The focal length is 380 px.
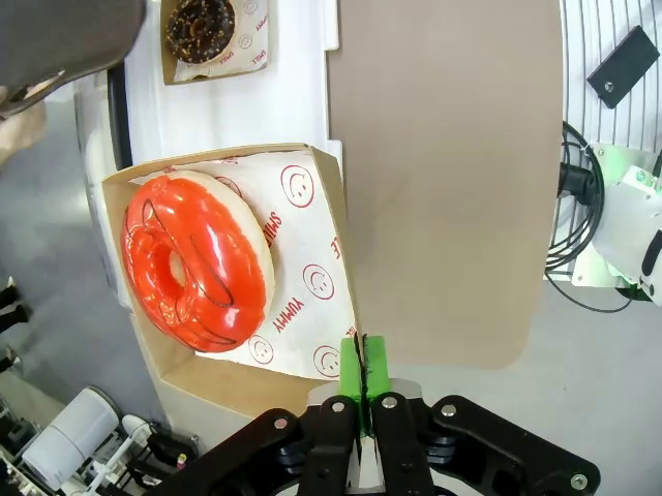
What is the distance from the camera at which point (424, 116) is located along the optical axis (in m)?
0.381

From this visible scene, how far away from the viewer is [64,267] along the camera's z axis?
1942 mm

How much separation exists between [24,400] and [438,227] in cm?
506.9

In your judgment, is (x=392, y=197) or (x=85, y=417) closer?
(x=392, y=197)

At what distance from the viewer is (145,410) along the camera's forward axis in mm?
2285

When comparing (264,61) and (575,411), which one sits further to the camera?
(575,411)

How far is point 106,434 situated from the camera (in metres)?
2.240

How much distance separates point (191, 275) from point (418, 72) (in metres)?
0.332

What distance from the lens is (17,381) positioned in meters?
3.031

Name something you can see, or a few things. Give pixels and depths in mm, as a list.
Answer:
- red donut [197, 264]: 147 mm
- carton [310, 300]: 176 mm

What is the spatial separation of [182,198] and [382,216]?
1.037 feet

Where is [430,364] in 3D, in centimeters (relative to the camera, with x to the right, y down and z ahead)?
(14.2, 15.8, 50.1)

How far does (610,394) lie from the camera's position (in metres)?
1.123

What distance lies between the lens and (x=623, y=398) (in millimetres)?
1119

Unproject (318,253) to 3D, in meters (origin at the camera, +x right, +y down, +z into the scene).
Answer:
(-0.005, 0.000, 0.163)

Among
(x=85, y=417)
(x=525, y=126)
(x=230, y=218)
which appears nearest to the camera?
(x=230, y=218)

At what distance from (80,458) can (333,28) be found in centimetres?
292.7

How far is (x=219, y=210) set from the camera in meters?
0.145
